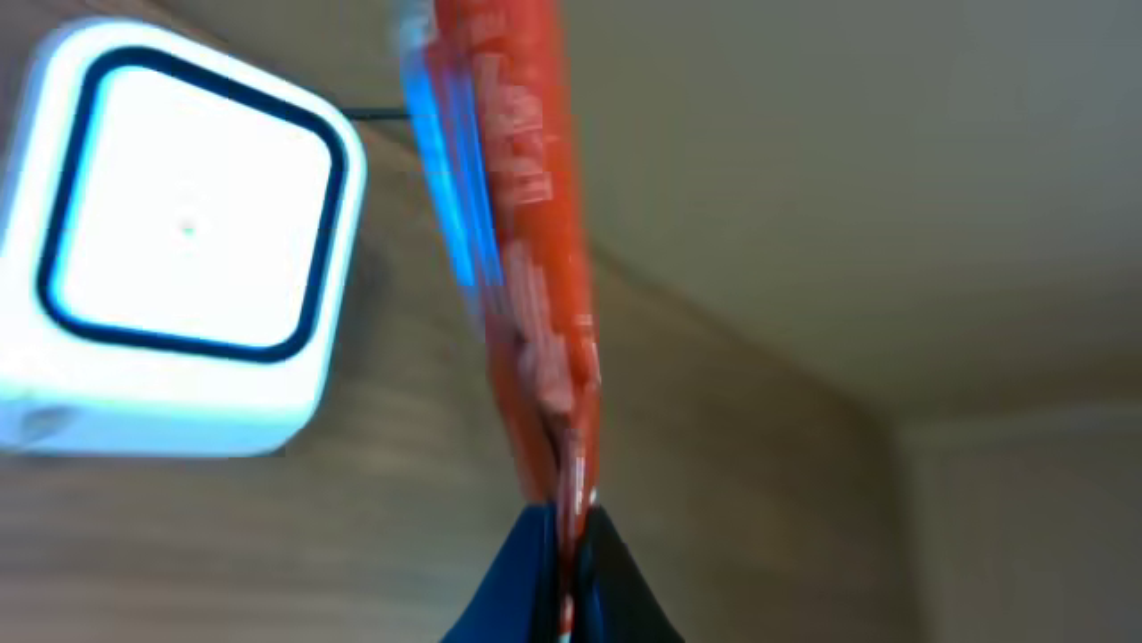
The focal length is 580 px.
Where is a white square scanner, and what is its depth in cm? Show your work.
Pixel: (184, 186)
Edges: (134, 452), (209, 48)
Apparent size = √((209 − 134)² + (452 − 48)²) = 411 px
Real size ≈ 12.8 cm
Distance = focal length × real size ÷ apparent size = 580 × 12.8 ÷ 411 = 18.1 cm
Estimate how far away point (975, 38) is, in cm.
23.8
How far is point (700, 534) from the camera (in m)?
0.428
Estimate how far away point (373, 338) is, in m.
0.284
